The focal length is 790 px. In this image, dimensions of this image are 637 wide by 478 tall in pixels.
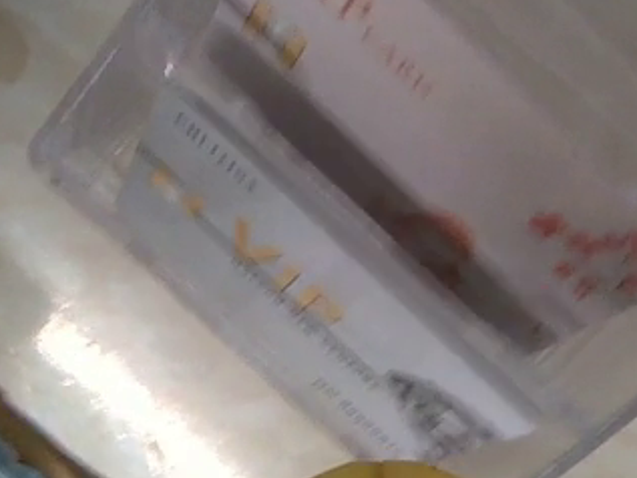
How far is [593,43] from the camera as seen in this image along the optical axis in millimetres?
164

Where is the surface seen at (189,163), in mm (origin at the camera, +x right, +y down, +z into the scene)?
(-23, -13, 142)

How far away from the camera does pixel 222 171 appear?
137mm

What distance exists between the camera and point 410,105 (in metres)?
0.126

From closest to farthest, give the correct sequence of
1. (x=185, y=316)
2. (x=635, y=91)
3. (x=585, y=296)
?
(x=585, y=296), (x=635, y=91), (x=185, y=316)

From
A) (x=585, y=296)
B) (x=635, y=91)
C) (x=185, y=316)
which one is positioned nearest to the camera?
(x=585, y=296)

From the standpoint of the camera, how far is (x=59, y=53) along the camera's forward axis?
18.0 centimetres

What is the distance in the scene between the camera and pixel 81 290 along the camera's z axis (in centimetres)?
19.0

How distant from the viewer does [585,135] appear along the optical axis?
0.167m

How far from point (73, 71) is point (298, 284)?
0.076m

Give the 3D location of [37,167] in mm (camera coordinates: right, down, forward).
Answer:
(-64, -17, 186)

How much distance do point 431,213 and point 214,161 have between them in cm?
3.9

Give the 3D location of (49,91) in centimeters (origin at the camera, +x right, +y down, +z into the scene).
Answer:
(-6.1, -3.4, 18.2)

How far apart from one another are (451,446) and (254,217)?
60 millimetres

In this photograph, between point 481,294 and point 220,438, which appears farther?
point 220,438

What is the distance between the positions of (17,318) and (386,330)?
0.098m

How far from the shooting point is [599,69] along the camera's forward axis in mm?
164

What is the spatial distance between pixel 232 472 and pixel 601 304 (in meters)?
0.103

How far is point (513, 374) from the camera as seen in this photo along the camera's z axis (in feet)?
0.441

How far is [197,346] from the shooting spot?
189 mm

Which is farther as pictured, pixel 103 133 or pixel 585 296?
pixel 103 133

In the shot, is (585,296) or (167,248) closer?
(585,296)

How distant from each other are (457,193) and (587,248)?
0.023m
